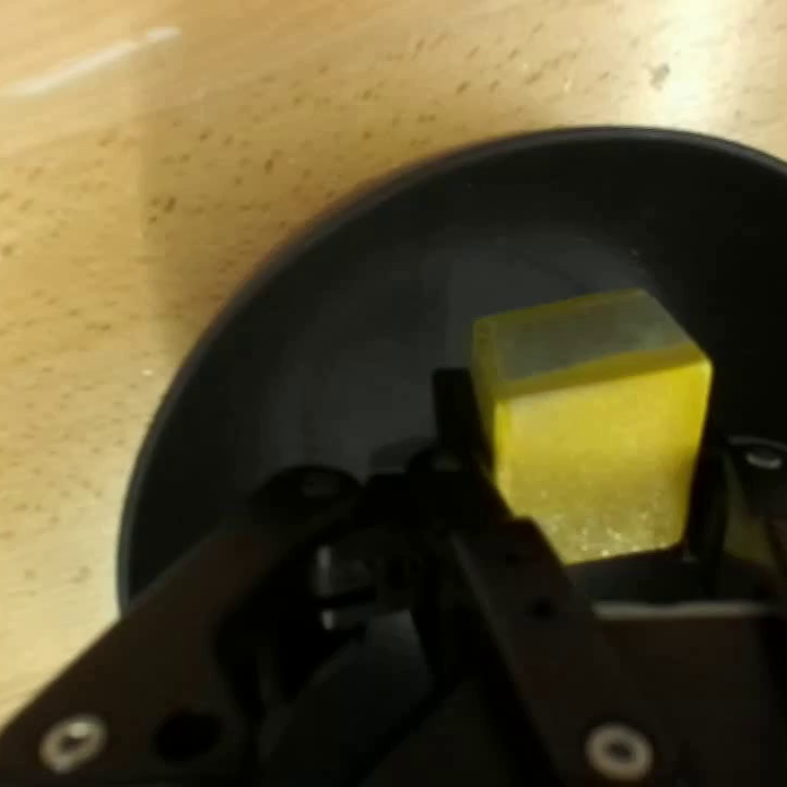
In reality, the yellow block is 3.6 cm wide.
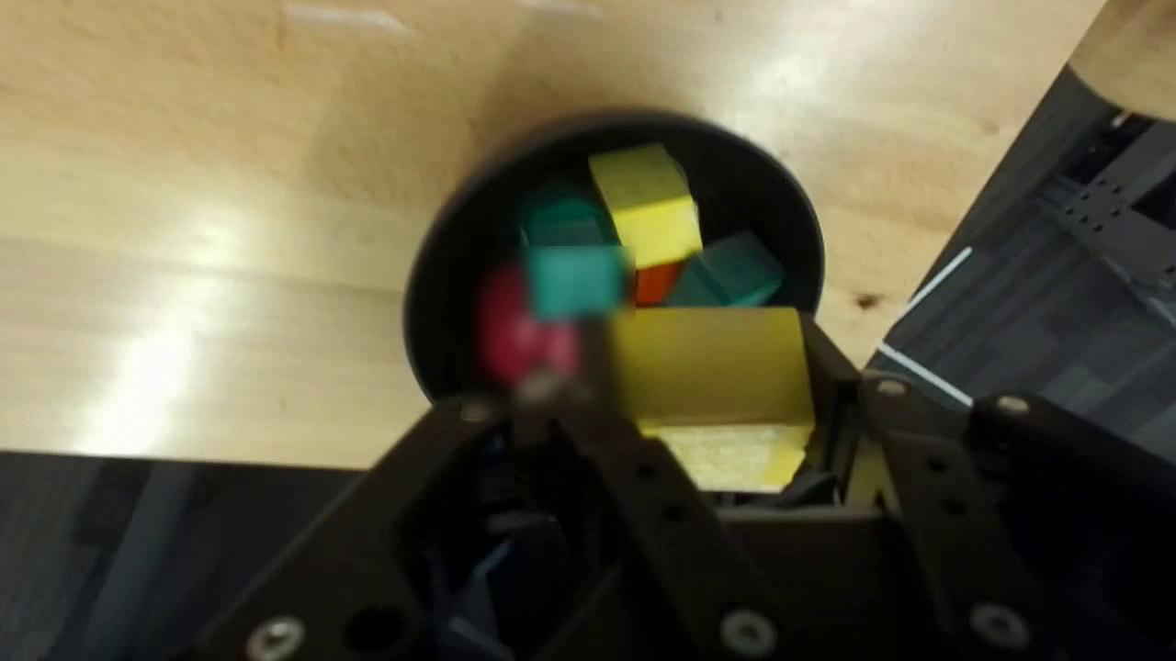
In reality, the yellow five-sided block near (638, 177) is 3.4 cm wide.
